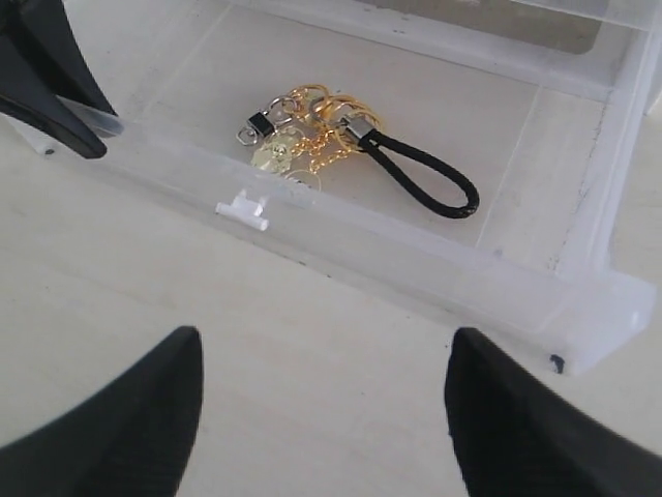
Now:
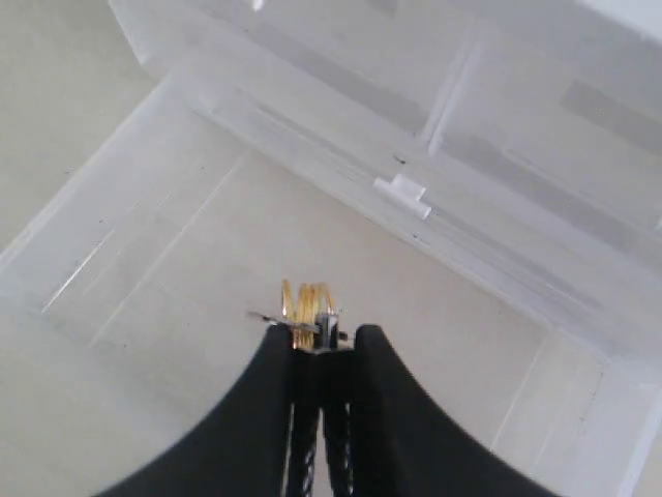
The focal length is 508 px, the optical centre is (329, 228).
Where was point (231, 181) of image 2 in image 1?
[218, 30]
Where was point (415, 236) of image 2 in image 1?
[394, 29]
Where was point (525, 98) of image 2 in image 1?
out of view
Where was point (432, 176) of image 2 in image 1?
out of view
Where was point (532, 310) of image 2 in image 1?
[520, 68]
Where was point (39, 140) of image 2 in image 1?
hidden
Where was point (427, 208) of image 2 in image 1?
out of view
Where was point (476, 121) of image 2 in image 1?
out of view
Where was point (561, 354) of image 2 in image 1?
[557, 101]
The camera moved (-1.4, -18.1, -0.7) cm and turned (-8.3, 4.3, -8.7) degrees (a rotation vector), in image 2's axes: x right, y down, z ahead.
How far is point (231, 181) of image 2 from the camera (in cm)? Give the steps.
Match in image 1: (218, 30)
Lens distortion: small
Corrected for the turn = (218, 30) rotated by (8.3, -4.3, 8.7) degrees = (208, -84)
Disparity in y = -84 - 181 = -265 px
Pixels from centre = -84 - 228 = -312 px
Depth = (focal length × move down - pixels from centre × move ahead) / disparity = (508 × (-18.1) - (-312) × (-0.7)) / (-265) = (-9194.8 - 218.4) / (-265) = -9413.2 / (-265) = 35.5 cm
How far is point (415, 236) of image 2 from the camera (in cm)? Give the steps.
Match in image 1: (394, 29)
Lens distortion: small
Corrected for the turn = (394, 29) rotated by (8.3, -4.3, 8.7) degrees = (396, -49)
Disparity in y = -49 - 236 = -285 px
Pixels from centre = -49 - 228 = -277 px
Depth = (focal length × move down - pixels from centre × move ahead) / disparity = (508 × (-18.1) - (-277) × (-0.7)) / (-285) = (-9194.8 - 193.9) / (-285) = -9388.7 / (-285) = 32.9 cm
